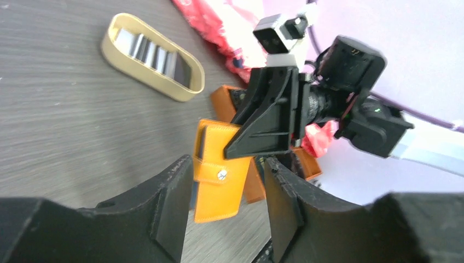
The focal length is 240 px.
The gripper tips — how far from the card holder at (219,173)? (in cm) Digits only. 10.3
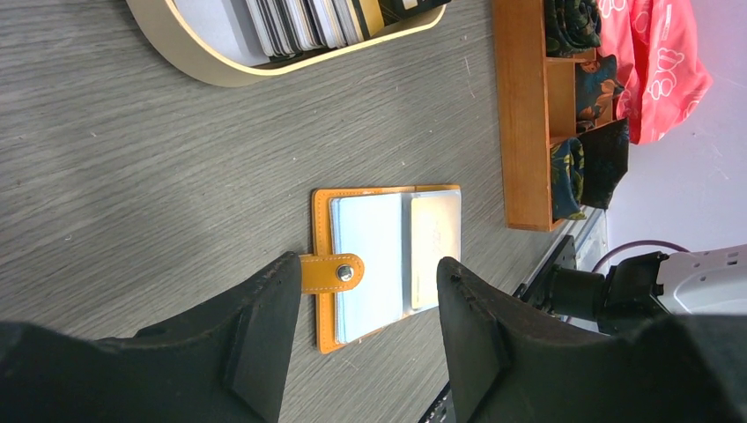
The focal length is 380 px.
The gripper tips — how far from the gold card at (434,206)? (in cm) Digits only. 15.9
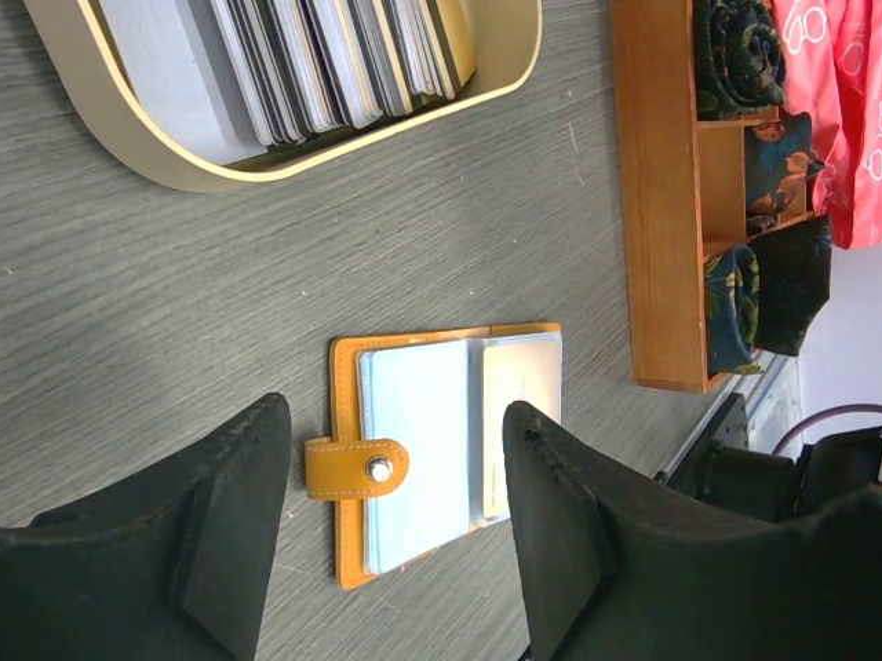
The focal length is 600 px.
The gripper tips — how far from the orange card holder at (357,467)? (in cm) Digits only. 7.8
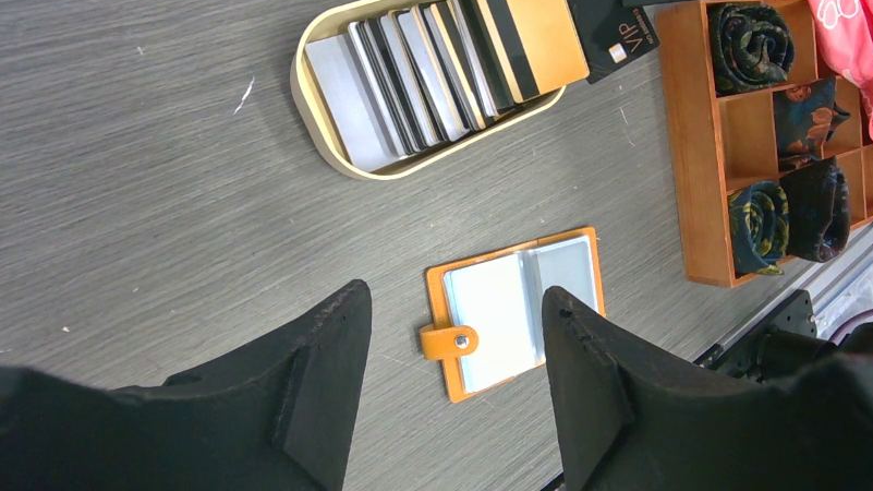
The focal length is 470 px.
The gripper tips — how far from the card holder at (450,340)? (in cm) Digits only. 19.0
